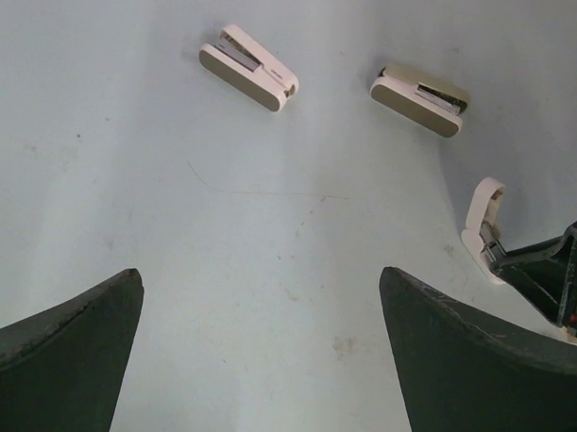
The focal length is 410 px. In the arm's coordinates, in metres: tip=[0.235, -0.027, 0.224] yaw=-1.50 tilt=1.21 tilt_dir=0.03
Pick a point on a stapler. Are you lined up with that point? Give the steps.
Stapler: at (235, 58)
Where the gripper would land if lowered vertically: (233, 327)
Error right in the image ≈ -0.006 m
Error up in the image ≈ 0.266 m
Image right, in the arm's axes = (cos(yaw), sin(yaw)) = (cos(-1.50), sin(-1.50)) = (0.071, -0.997)
Image up, in the arm's axes = (-sin(yaw), cos(yaw)) = (0.997, 0.071)
Move = error right × image right + error up × image up = -0.006 × (0.071, -0.997) + 0.266 × (0.997, 0.071) = (0.265, 0.025) m
Target = tip + move = (0.235, -0.027) + (0.265, 0.025) = (0.500, -0.002) m
Length of the move = √(0.265² + 0.025²) = 0.266 m
Lined up (within 0.02 m)? 0.266 ≥ 0.02, so no
